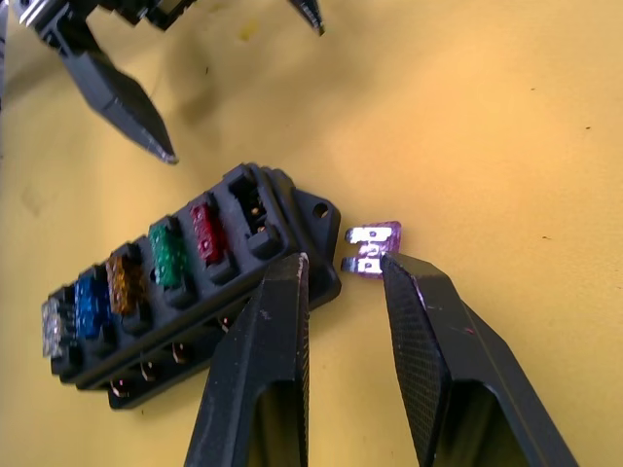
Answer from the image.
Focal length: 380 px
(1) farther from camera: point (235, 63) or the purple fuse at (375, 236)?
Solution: point (235, 63)
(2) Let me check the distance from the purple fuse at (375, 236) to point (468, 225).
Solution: 0.030 meters
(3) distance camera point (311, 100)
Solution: 0.165 meters
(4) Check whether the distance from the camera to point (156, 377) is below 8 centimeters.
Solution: nope
